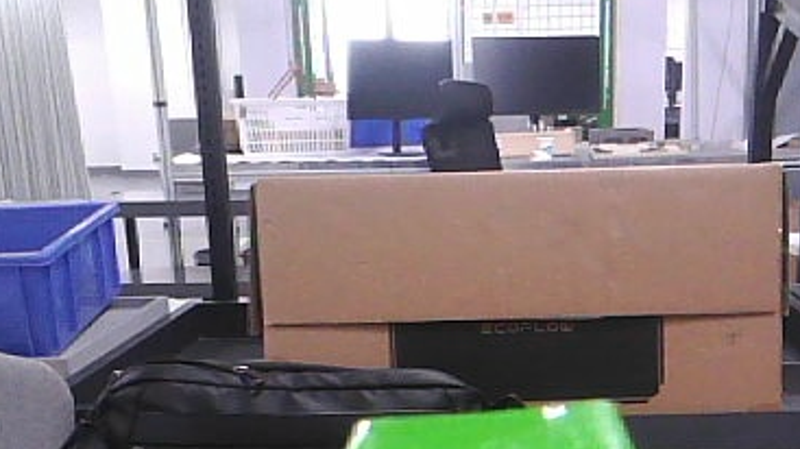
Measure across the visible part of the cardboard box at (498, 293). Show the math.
True size ≈ 44.9 cm
Edges: (265, 299), (781, 287)
Size in pixels = √((781 − 265)² + (299 − 287)²) = 516 px
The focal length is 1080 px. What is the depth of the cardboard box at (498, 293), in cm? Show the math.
Depth = focal length × true size ÷ size in pixels = 1080 × 44.9 ÷ 516 = 94.0 cm
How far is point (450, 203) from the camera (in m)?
0.914
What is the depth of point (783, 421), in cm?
93.8
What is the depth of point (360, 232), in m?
0.916
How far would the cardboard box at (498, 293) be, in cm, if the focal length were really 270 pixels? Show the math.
Depth = focal length × true size ÷ size in pixels = 270 × 44.9 ÷ 516 = 23.5 cm
